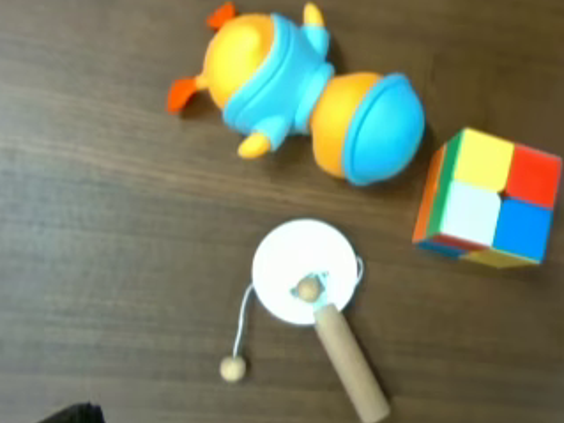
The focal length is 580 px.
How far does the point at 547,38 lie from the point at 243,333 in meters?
0.232

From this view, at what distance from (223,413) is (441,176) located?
15.2 centimetres

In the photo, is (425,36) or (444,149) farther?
(425,36)

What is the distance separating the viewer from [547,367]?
279mm

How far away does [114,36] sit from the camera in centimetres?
30.5

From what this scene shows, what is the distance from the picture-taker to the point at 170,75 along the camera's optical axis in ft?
0.991

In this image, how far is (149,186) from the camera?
0.293 m

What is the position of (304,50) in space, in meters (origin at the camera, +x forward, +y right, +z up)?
(0.263, 0.011, 0.072)

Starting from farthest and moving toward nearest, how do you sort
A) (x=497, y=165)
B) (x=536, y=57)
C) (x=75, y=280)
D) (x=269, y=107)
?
(x=536, y=57) > (x=75, y=280) > (x=269, y=107) > (x=497, y=165)

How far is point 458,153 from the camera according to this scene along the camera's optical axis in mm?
246

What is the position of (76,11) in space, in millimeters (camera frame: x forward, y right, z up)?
(306, -98, 98)

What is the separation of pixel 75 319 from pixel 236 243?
0.080 m

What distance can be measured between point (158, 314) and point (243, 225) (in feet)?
0.188

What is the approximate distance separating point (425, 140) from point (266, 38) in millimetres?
100

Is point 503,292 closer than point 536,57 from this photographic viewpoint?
Yes

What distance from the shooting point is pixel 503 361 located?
0.280m

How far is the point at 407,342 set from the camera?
281 millimetres

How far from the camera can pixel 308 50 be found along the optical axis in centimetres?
26.6

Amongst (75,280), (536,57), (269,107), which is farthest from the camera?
(536,57)

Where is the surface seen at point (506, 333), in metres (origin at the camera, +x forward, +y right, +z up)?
(0.282, 0.116, -0.064)

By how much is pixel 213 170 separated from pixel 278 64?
0.066 m

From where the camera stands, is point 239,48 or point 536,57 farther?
point 536,57

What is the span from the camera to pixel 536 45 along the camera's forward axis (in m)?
0.308
